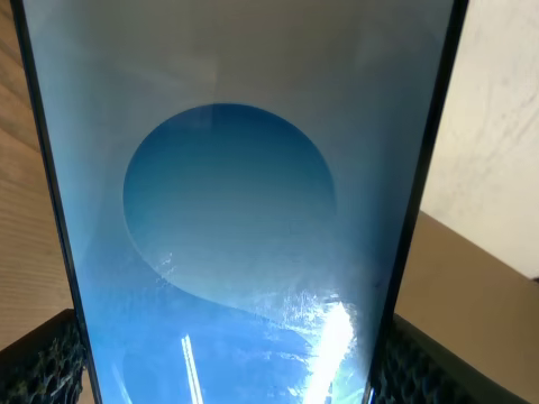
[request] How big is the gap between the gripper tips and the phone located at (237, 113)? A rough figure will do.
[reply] 6 cm
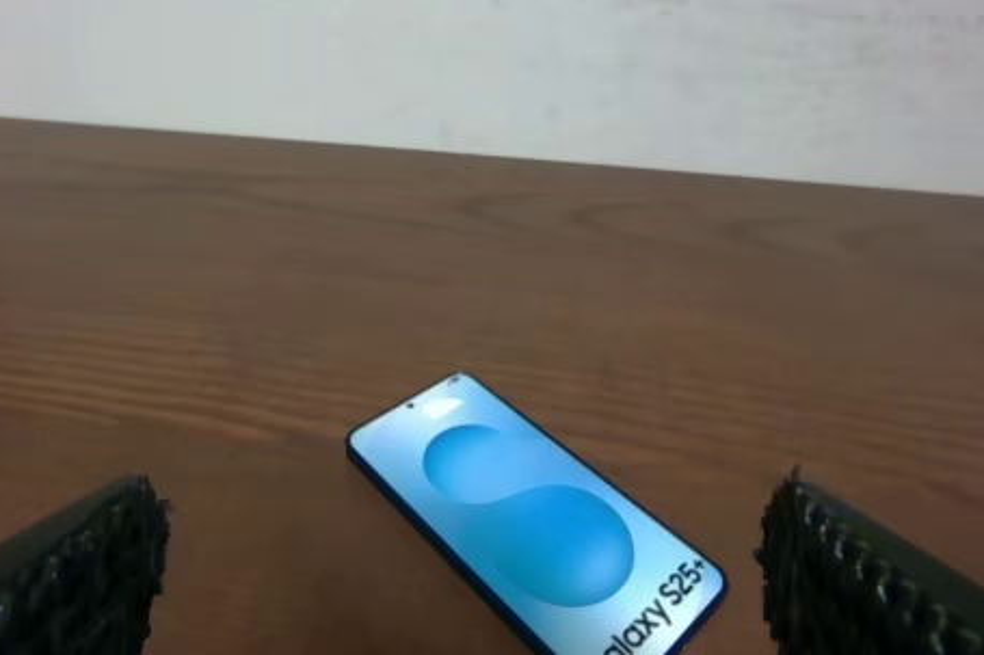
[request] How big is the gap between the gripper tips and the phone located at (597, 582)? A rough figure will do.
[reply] 19 cm
